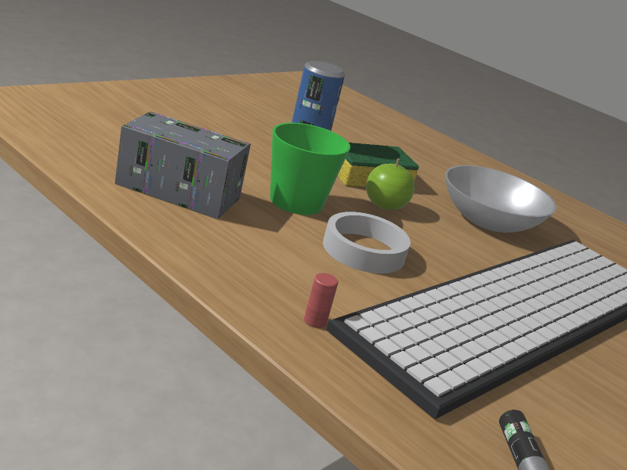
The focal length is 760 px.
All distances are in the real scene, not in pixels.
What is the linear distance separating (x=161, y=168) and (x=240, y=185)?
0.093 m

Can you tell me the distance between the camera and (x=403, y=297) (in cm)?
73.4

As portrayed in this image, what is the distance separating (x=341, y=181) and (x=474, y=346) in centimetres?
37.4

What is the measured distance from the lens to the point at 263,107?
1.188m

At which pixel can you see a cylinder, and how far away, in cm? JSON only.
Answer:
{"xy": [320, 300], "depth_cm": 66.5}

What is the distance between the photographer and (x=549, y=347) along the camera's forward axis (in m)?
0.712

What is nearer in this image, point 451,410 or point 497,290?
point 451,410

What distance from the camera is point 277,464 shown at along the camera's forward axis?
1.579 m

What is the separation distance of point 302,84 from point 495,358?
453mm

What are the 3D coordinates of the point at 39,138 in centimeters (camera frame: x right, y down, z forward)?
(-32.6, -11.5, 90.1)

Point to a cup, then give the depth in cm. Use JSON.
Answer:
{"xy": [303, 169], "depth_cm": 84.1}

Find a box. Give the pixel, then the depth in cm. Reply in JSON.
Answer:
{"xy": [182, 164], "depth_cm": 80.6}

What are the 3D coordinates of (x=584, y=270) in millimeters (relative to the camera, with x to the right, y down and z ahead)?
(313, 41, 876)

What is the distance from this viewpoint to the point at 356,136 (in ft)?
3.823

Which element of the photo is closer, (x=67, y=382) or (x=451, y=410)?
(x=451, y=410)

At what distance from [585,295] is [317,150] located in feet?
1.138

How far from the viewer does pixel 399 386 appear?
622 mm

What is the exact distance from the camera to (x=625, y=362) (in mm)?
747

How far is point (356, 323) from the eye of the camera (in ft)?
2.193

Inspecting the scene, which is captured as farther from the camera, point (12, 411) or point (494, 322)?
point (12, 411)
